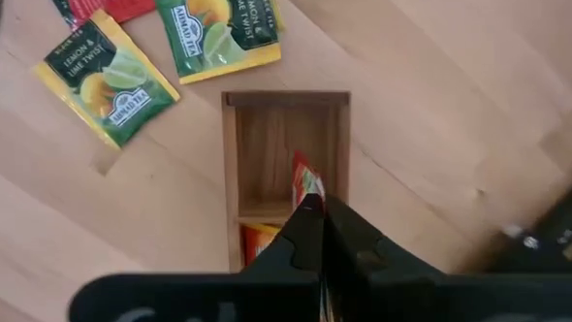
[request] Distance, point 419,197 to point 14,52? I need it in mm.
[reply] 321 mm
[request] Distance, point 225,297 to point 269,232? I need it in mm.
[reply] 178 mm
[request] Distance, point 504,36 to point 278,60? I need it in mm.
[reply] 173 mm
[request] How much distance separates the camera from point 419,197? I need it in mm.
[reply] 260 mm
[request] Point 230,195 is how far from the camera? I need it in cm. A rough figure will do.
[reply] 20 cm
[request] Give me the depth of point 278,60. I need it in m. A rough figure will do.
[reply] 0.23 m
